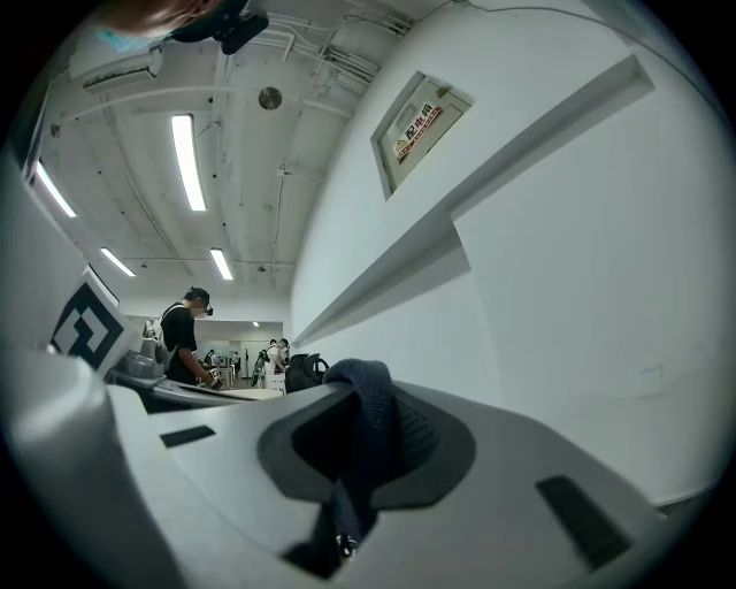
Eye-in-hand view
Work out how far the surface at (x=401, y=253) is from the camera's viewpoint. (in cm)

Its depth is about 66.7 cm.

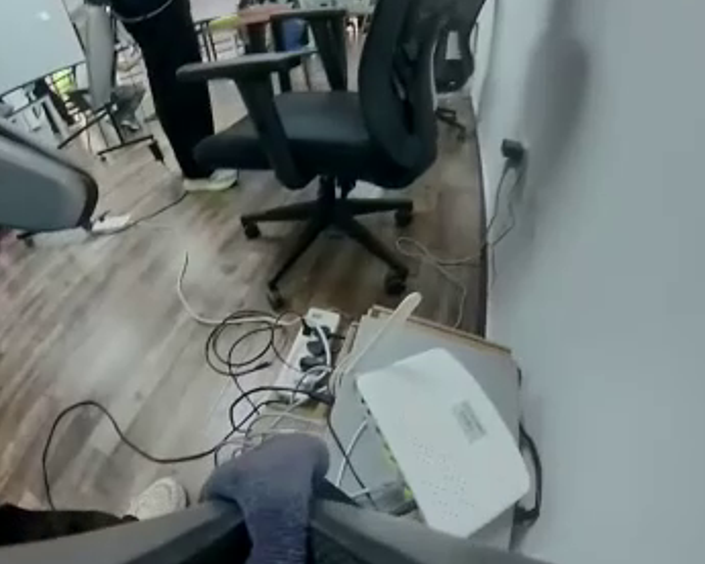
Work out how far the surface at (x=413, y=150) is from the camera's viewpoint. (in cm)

Its depth is about 70.1 cm.

